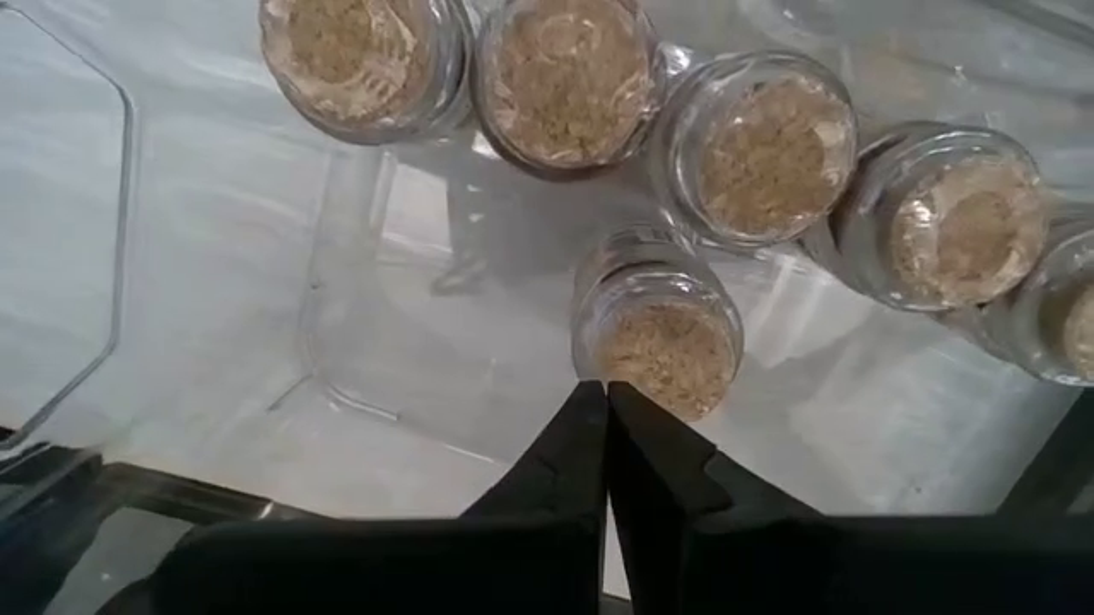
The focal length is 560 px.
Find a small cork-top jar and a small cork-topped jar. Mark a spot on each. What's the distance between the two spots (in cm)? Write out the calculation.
Small cork-top jar: at (929, 240), depth ~ 10.5 cm
Small cork-topped jar: at (754, 142), depth ~ 10.3 cm
Difference across the image ~ 3.8 cm
Depth difference = 10.5 - 10.3 = 0.2 cm
Straight-line distance = sqrt(difference across the image**2 + depth difference**2) = sqrt(3.8**2 + 0.2**2) = 3.8 cm
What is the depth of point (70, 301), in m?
0.199
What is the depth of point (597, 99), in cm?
10.4
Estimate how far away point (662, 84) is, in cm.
10.6
